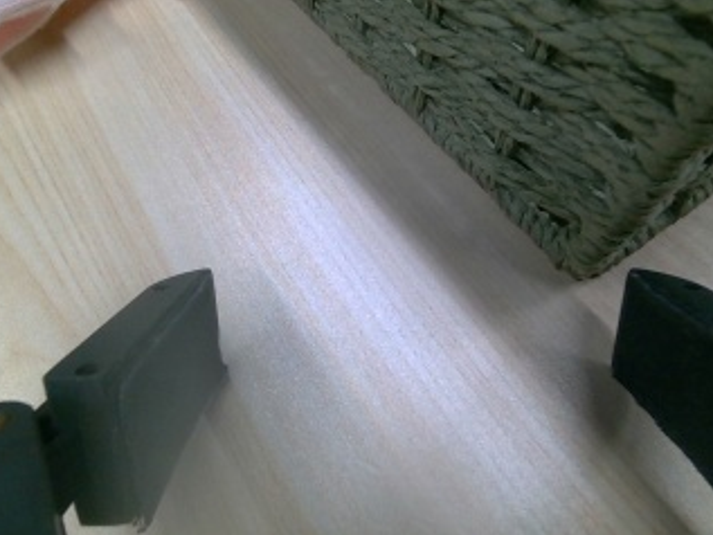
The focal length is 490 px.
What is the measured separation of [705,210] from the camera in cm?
11.1

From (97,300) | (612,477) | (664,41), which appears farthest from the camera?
(97,300)

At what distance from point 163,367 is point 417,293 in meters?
0.056

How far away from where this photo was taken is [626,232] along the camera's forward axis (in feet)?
0.282

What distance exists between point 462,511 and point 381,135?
0.292 ft

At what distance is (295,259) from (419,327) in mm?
32

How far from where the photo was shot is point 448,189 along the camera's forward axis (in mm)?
118

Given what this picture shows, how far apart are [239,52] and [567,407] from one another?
129 mm

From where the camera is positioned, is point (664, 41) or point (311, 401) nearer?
point (664, 41)

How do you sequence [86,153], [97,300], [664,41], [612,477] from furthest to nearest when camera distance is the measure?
1. [86,153]
2. [97,300]
3. [612,477]
4. [664,41]

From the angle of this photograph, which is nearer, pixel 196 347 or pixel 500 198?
pixel 196 347

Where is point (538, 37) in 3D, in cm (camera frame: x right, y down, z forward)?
(3.0, -3.8, 7.8)

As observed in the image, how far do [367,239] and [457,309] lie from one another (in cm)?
2.6

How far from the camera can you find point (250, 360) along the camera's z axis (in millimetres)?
101

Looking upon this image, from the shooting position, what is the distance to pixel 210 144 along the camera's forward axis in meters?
0.129

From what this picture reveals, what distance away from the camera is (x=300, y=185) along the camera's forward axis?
121 mm

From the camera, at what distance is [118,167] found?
0.126 m

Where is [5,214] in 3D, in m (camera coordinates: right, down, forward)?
(-0.085, -0.013, 0.121)

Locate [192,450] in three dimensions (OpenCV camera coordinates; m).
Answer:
(-0.031, 0.035, 0.093)

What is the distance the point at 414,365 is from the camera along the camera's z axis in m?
0.098

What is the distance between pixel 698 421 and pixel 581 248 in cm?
3.8

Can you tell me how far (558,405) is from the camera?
3.68 inches

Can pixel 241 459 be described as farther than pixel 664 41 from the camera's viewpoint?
Yes
